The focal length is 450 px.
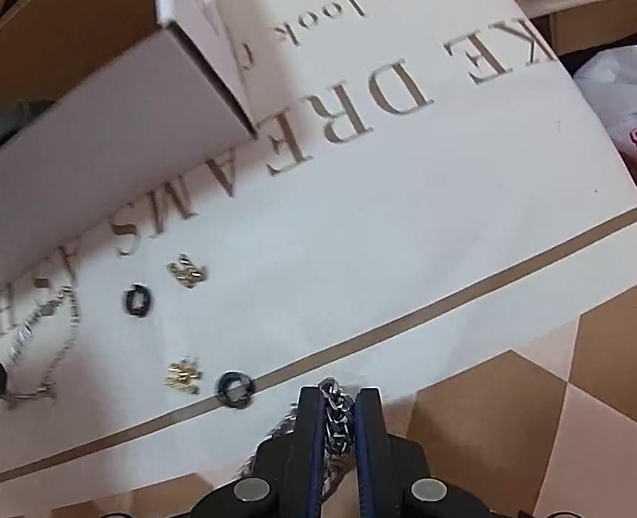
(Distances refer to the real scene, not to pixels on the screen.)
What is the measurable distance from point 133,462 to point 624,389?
189 millimetres

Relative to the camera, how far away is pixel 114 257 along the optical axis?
0.631 ft

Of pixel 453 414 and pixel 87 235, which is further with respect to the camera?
pixel 87 235

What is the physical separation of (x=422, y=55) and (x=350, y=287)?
0.349 feet

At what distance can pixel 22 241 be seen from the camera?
0.610 ft

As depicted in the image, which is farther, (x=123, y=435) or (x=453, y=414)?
(x=123, y=435)

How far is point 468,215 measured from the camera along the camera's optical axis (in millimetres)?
153

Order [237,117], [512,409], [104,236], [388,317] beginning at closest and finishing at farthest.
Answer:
[512,409] → [388,317] → [237,117] → [104,236]

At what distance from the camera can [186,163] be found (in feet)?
0.62

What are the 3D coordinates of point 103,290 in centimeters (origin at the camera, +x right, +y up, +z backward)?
(-9.8, -1.3, -18.9)

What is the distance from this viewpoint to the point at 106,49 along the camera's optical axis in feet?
0.77

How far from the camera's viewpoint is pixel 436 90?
17.1cm

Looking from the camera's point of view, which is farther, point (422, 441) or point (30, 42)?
point (30, 42)

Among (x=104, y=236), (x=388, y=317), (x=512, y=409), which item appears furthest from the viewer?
(x=104, y=236)

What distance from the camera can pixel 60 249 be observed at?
8.08 inches

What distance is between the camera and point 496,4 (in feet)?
0.58

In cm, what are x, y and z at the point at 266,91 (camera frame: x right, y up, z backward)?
(-2.4, 7.6, -19.5)

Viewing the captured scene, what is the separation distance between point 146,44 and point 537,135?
0.469 feet

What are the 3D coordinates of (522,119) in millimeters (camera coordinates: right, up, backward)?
(79, 56, -158)

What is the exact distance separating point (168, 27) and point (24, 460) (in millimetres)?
210

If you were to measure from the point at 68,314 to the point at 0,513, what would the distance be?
13.0 cm

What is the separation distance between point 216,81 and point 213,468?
0.14 metres

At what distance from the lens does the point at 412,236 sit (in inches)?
6.16
